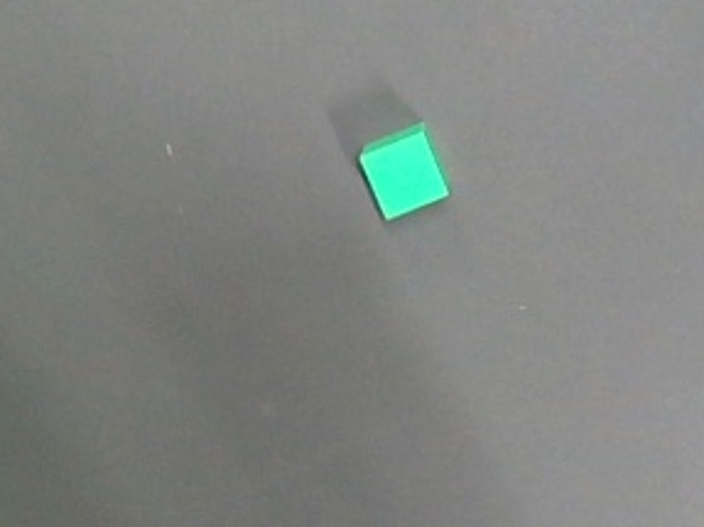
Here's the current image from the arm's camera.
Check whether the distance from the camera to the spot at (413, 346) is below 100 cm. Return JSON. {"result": true}
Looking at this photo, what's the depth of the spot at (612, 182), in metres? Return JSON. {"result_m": 0.516}
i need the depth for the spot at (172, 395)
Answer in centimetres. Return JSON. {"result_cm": 57.4}
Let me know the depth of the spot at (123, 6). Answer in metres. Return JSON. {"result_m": 0.516}
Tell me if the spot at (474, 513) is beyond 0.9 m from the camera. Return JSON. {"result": false}
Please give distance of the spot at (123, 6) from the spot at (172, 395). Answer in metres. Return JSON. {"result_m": 0.221}
